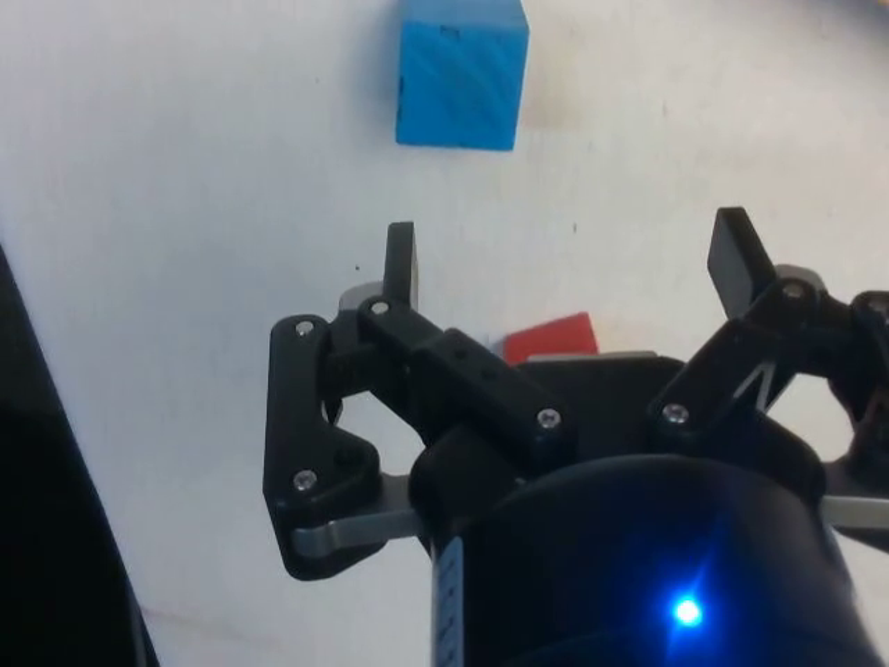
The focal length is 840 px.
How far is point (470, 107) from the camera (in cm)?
32.9
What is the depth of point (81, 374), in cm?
48.1
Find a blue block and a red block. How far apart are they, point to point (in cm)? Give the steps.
Blue block: pixel (464, 47), depth ≈ 31.4 cm
Red block: pixel (570, 334), depth ≈ 44.7 cm
Offset in the image plane ≈ 11.9 cm
Depth offset = 44.7 - 31.4 = 13.3 cm
Distance = √(offset in the image plane² + depth offset²) = √(11.9² + 13.3²) = 17.8 cm
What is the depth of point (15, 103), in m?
0.385
